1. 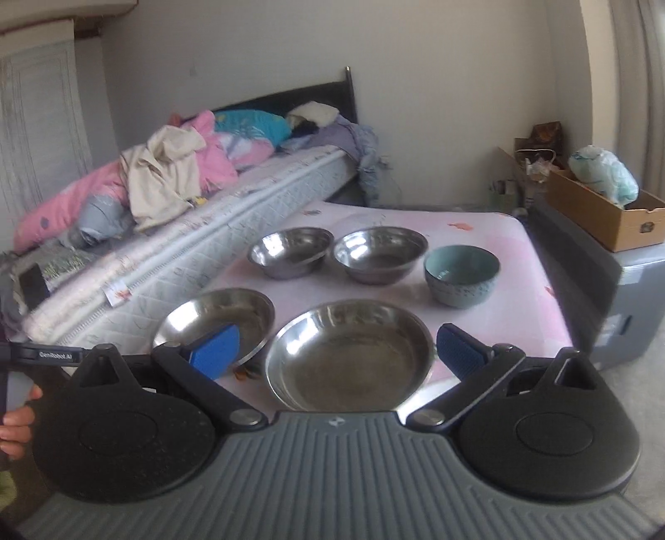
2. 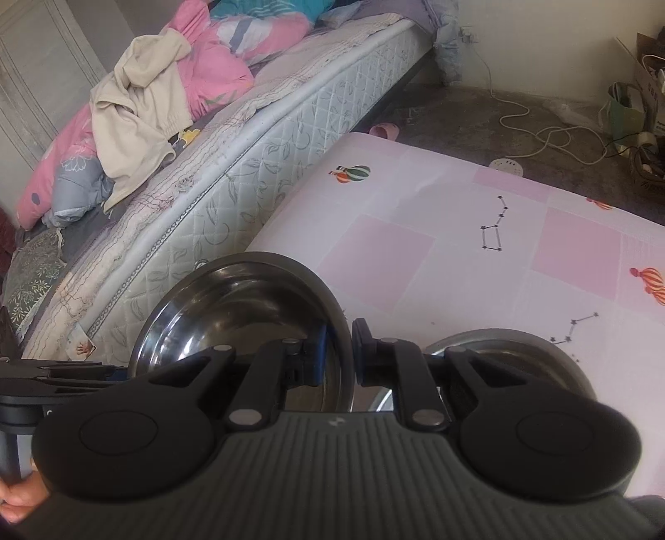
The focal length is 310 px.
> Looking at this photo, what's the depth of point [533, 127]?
It's about 1057 mm away.
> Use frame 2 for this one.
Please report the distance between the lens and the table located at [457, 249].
300 mm or so.
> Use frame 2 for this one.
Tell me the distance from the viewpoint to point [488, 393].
I'd say 61 mm.
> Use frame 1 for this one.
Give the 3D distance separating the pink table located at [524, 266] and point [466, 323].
roughly 199 mm
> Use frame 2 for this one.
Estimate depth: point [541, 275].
251 mm, roughly.
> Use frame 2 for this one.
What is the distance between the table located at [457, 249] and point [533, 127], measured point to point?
I'd say 1175 mm.
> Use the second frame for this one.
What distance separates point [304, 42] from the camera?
About 932 mm.
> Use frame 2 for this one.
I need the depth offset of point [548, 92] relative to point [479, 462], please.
Looks like 1084 mm.
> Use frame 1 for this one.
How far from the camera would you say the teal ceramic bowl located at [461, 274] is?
It's roughly 463 mm from the lens.
